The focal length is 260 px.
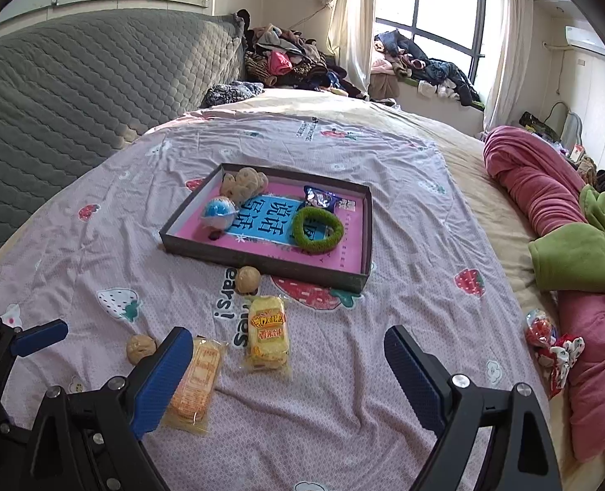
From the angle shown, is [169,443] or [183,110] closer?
[169,443]

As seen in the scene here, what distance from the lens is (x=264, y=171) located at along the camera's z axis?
1.616 ft

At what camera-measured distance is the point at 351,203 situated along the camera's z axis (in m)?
0.466

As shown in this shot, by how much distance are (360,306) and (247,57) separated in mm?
1884

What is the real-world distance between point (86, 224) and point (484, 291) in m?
0.721

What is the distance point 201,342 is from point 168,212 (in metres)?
0.288

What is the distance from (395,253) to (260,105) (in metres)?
1.008

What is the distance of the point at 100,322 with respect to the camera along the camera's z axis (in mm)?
237

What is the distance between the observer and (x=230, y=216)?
360 mm

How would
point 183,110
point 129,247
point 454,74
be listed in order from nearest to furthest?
point 129,247 < point 183,110 < point 454,74

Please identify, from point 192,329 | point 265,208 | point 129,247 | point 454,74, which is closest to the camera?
point 192,329

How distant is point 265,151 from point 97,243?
434 millimetres

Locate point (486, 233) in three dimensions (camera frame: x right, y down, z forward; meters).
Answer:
(0.421, -0.033, 0.469)

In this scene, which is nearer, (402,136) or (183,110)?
(402,136)

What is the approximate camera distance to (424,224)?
44.8cm

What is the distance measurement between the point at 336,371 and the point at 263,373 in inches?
2.91

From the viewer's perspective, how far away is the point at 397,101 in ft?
7.442

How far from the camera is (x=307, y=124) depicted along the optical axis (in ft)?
2.657

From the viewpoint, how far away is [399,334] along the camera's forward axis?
0.103 meters

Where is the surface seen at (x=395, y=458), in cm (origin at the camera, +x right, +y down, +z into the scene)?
(9.2, 19.9, 16.3)

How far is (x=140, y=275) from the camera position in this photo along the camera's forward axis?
0.303 metres

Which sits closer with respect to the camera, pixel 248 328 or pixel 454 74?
pixel 248 328

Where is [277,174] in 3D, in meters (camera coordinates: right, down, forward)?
(-0.050, -0.142, 0.491)
